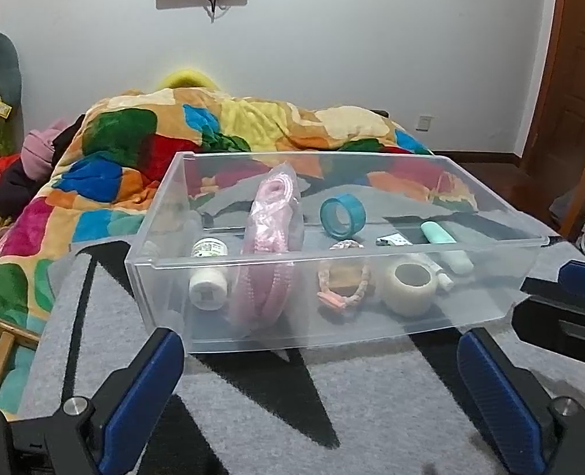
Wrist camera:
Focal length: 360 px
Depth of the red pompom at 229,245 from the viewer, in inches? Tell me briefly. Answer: I can't tell, because I don't see any red pompom.
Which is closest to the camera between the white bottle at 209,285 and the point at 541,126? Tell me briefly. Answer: Pretty sure it's the white bottle at 209,285.
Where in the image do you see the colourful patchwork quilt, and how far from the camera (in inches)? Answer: 182,144, 26.9 in
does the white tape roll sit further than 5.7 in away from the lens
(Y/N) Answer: Y
